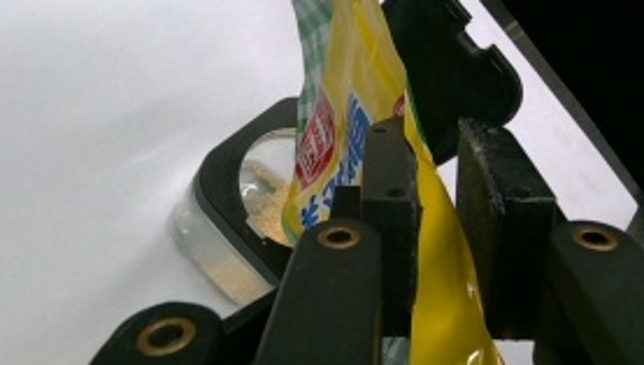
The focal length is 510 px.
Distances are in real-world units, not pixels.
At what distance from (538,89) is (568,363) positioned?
0.42m

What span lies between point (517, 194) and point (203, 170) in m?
0.16

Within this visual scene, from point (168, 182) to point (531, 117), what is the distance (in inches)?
12.14

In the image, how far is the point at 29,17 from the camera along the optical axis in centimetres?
28.7

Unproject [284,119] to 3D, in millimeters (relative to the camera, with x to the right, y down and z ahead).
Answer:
(-16, -29, 236)

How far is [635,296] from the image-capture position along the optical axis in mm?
59

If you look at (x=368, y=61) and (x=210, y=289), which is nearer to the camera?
(x=368, y=61)

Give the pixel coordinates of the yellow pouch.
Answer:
(356, 108)

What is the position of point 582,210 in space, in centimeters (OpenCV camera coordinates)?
(22.8, 2.5, 41.8)

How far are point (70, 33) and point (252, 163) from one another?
12.2cm

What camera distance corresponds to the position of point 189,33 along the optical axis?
323 mm

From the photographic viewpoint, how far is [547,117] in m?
0.44

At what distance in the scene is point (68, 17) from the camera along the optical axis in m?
0.30

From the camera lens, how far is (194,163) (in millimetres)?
299

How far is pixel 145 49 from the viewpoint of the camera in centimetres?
30.8

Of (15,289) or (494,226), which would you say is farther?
(15,289)

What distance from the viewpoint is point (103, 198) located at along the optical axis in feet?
0.90

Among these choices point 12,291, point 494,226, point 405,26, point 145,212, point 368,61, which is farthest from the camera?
point 145,212
